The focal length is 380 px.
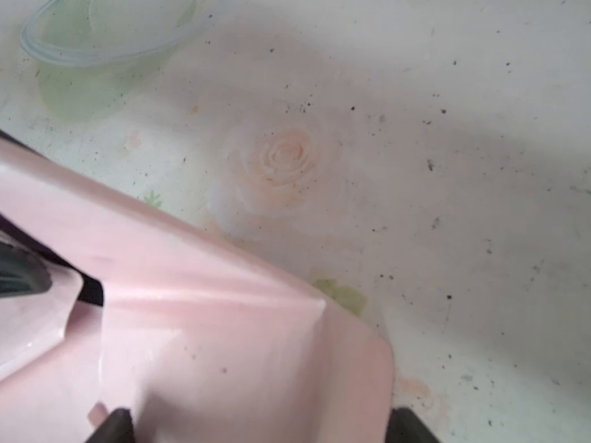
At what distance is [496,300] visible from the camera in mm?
193

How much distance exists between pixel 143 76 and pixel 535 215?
29.5 centimetres

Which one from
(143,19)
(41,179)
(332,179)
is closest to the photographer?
(41,179)

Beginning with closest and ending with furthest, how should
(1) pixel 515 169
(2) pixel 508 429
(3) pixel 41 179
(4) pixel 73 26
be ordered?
(3) pixel 41 179 → (2) pixel 508 429 → (1) pixel 515 169 → (4) pixel 73 26

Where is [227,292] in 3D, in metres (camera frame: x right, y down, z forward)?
(-0.017, 0.016, 0.091)

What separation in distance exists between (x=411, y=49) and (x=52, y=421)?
0.809ft

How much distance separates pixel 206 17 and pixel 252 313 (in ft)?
0.94

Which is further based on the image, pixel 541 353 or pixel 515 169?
pixel 515 169

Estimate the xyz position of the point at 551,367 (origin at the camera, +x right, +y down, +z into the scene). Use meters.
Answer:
(0.111, 0.060, 0.181)

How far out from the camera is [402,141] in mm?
227

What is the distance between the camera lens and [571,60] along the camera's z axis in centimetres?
20.9

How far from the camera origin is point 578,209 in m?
0.19

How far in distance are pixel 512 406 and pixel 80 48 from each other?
1.397ft

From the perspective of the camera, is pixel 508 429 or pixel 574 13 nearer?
pixel 508 429

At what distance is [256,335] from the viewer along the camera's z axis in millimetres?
87

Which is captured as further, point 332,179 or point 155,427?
point 332,179

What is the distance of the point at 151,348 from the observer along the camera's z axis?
0.304ft

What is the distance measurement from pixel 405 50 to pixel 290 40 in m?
0.08

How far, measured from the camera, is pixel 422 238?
0.692 ft

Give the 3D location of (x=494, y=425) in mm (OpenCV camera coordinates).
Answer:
(88, 85, 182)

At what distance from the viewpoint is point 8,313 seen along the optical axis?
0.11 metres

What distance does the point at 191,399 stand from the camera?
0.09 meters

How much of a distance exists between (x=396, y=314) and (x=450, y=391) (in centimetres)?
3.9
